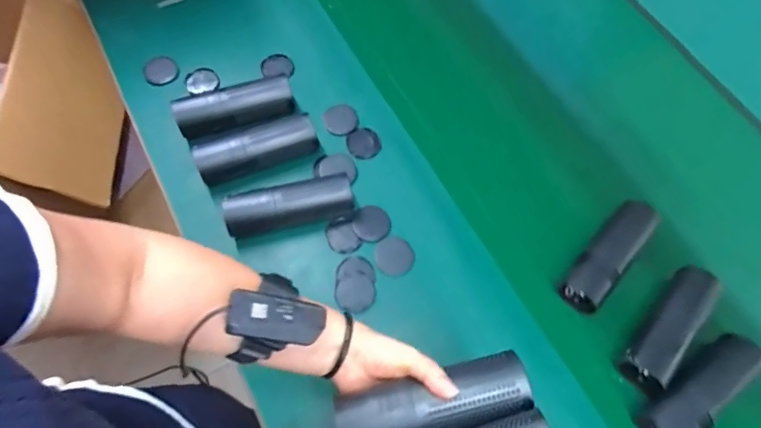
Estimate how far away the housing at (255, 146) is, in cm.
66.5
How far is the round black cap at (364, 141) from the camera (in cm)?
70.2
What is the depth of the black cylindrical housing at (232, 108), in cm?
69.3
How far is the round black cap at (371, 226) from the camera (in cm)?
65.0
